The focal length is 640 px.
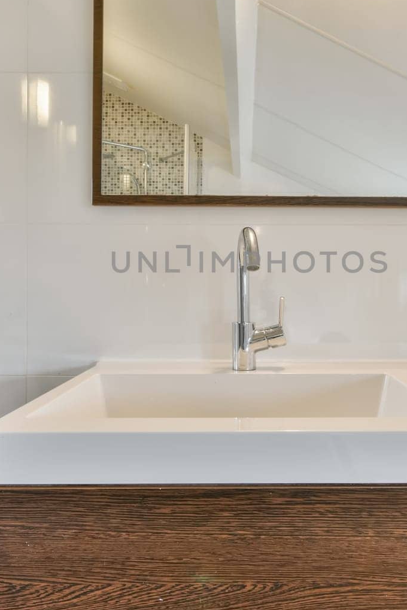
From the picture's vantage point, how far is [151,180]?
4.32ft

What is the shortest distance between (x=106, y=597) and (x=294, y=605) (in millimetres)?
209

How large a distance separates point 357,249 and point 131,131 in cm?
53

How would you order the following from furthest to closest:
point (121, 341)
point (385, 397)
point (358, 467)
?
point (121, 341), point (385, 397), point (358, 467)

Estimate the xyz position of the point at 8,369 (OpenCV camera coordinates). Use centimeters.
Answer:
(-40, 13, 137)

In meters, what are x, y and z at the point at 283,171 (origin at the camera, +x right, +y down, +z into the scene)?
(0.17, -0.28, 1.30)

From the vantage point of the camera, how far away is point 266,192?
1.31 m

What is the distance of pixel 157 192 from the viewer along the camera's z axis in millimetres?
1319

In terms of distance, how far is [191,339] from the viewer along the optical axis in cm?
135

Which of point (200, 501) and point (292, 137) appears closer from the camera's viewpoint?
point (200, 501)

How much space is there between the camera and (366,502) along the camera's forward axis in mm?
739

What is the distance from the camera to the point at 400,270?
1.32 metres

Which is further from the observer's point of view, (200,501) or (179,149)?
(179,149)

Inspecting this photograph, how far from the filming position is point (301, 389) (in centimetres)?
120

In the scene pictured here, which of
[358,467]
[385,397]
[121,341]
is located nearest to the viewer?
[358,467]

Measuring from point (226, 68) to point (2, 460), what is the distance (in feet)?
2.94

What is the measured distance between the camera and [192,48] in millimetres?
1290

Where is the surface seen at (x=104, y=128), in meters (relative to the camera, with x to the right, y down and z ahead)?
(-0.20, -0.36, 1.31)

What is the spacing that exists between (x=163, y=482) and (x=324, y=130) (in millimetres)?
824

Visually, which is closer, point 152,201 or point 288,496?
point 288,496

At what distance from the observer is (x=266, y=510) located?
29.3 inches

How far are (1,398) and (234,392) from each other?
51cm

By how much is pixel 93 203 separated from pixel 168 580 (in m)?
0.80
